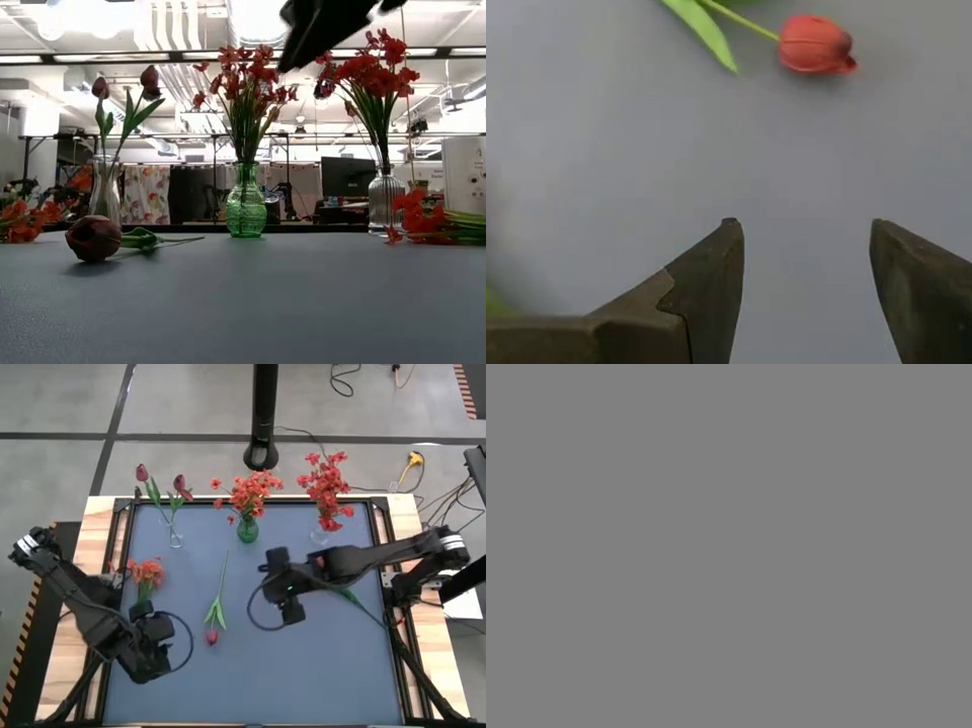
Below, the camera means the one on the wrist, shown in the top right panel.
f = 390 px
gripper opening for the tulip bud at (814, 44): 4.1cm
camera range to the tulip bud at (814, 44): 21.8cm
